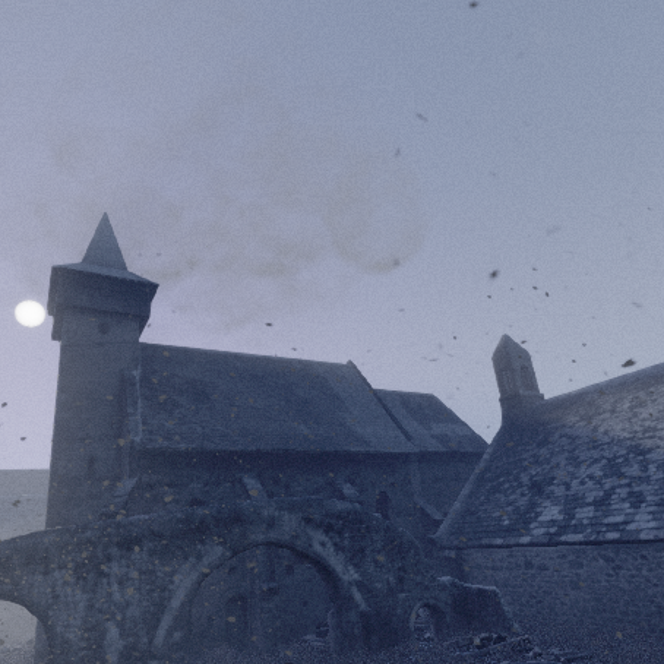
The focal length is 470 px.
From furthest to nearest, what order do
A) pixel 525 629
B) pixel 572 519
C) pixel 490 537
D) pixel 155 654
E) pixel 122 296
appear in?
pixel 122 296 → pixel 490 537 → pixel 572 519 → pixel 525 629 → pixel 155 654

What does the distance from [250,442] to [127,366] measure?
6.42m

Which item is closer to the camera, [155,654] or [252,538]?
[155,654]

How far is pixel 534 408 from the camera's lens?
2373 cm

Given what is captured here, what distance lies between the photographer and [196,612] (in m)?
14.9

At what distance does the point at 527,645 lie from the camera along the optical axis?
12.2 m

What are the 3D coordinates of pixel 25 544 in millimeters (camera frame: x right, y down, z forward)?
(-7422, 5173, 10406)

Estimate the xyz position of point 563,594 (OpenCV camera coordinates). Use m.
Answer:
(7.53, 8.64, 14.89)

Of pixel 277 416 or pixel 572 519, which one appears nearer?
pixel 572 519

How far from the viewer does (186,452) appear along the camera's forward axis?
17.1 metres

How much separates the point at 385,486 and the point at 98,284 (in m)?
15.8

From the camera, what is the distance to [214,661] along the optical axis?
14041 millimetres

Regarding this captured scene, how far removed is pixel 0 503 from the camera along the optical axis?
1385 inches

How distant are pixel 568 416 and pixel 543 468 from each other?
3299 mm

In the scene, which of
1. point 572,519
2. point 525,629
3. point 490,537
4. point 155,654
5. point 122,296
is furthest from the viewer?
point 122,296

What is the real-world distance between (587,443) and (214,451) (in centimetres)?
1446

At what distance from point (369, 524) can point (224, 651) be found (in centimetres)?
643

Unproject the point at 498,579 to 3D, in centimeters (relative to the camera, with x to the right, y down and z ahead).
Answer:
(616, 934, 1694)

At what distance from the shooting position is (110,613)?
34.6ft

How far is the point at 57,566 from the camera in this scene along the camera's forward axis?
1049cm

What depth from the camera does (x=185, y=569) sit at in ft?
38.6

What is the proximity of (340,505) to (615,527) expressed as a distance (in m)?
8.35

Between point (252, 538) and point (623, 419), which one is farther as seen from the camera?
point (623, 419)
